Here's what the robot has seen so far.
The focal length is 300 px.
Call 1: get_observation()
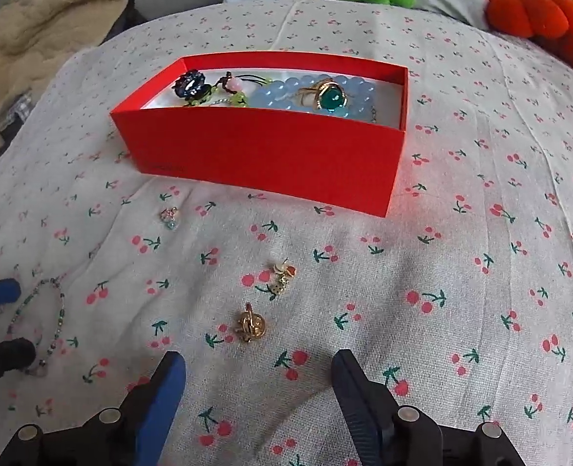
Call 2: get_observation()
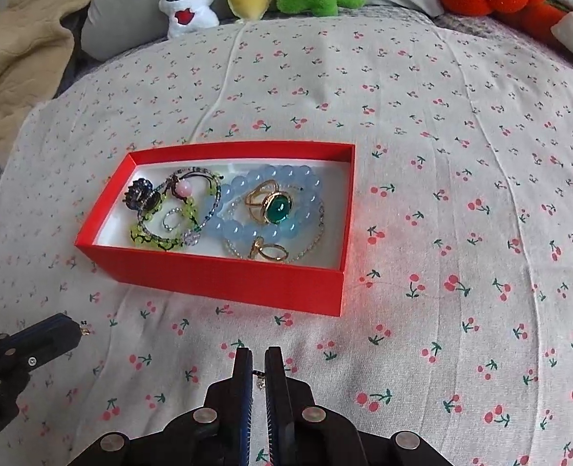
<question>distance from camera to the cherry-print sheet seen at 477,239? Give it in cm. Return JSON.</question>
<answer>{"estimate_cm": 18.8}</answer>
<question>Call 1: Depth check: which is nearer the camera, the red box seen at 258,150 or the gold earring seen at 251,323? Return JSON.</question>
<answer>{"estimate": "gold earring"}</answer>
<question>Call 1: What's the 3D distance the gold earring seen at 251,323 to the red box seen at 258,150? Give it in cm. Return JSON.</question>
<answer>{"estimate_cm": 8.9}</answer>
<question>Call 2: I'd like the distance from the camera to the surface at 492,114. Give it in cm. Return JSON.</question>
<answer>{"estimate_cm": 26.7}</answer>
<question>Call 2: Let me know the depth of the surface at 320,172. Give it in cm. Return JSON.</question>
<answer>{"estimate_cm": 19.1}</answer>
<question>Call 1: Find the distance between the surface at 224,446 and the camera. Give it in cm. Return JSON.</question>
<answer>{"estimate_cm": 9.0}</answer>
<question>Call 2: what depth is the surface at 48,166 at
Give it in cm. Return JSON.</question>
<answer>{"estimate_cm": 37.4}</answer>
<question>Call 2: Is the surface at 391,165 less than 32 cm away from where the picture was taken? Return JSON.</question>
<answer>{"estimate": true}</answer>
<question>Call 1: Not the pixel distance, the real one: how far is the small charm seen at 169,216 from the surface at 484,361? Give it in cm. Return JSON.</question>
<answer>{"estimate_cm": 18.5}</answer>
